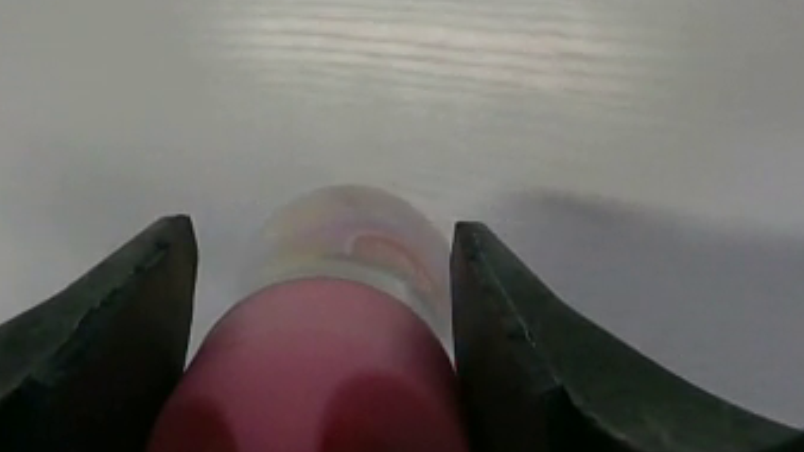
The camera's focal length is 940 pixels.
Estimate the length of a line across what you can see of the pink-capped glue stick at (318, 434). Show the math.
True size ≈ 3.4 cm
Opposite edges: (153, 434), (465, 434)
Size in pixels = 465 - 153 = 312 px
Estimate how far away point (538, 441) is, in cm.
7.8
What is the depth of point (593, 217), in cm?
27.1
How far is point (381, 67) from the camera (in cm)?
29.9
